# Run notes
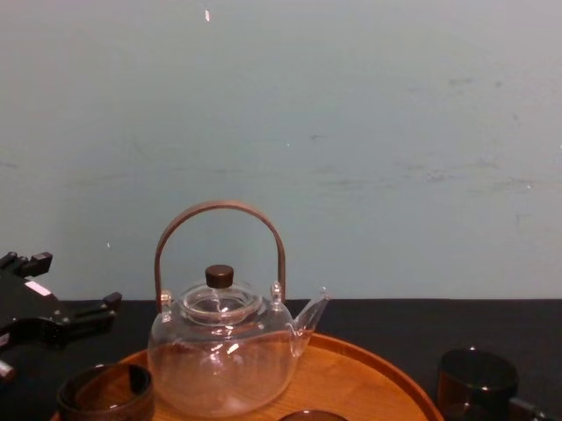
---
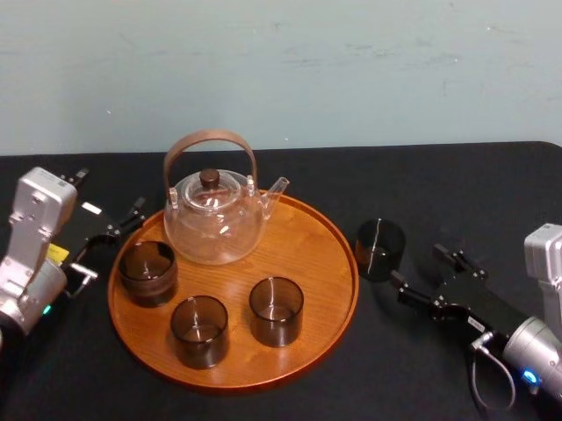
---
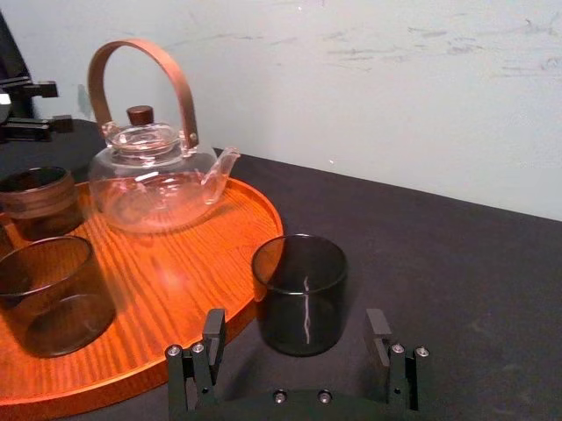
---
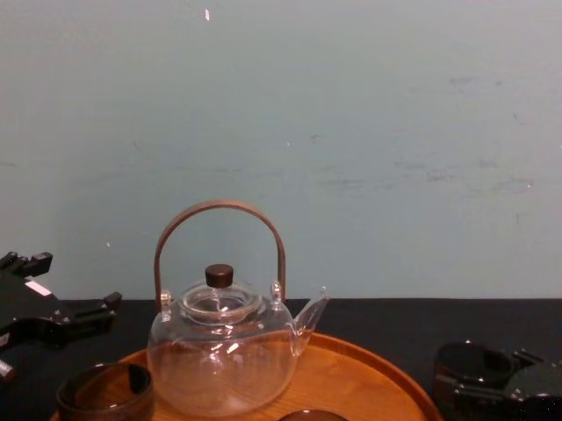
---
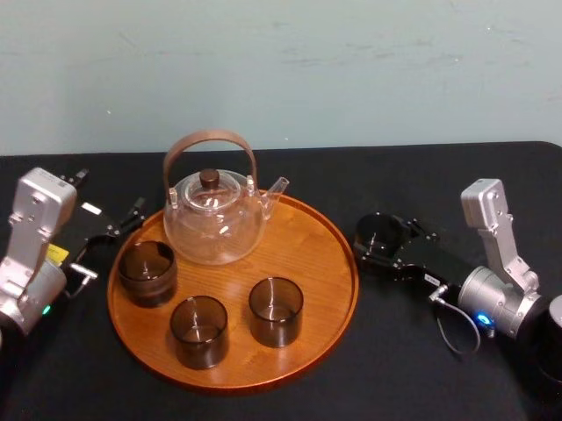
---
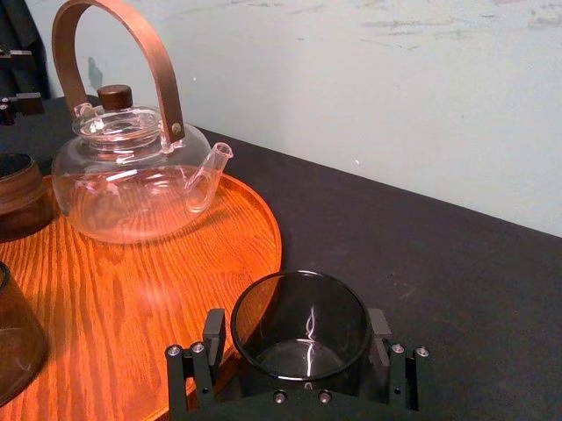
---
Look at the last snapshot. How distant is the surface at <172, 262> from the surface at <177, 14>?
About 0.407 m.
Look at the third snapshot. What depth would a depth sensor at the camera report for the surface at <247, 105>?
Roughly 0.548 m from the viewpoint.
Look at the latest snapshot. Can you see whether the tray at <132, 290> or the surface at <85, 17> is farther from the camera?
It would be the surface at <85, 17>.
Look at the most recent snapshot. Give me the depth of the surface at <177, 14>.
Depth: 0.505 m.
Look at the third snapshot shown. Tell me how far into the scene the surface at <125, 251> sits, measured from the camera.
Its depth is about 0.343 m.
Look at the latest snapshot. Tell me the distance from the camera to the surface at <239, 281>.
The depth is 0.263 m.
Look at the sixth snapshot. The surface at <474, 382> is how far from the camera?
It's about 0.195 m away.
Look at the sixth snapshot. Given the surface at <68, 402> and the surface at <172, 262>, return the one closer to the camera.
Going with the surface at <68, 402>.
